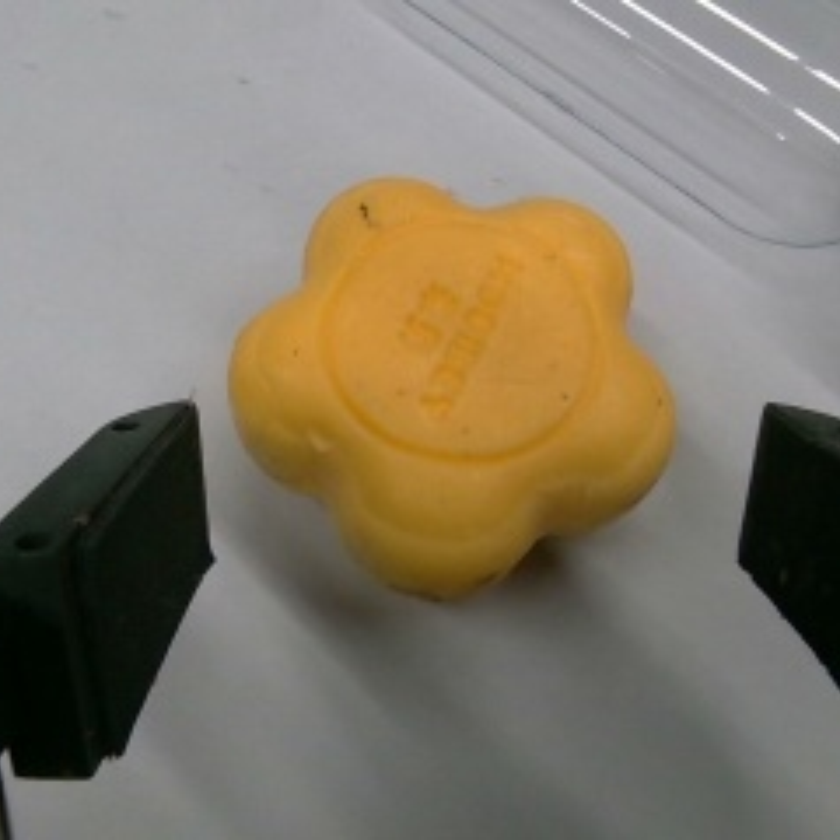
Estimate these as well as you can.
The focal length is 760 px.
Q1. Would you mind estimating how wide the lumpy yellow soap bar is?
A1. Maybe 2.4 inches.

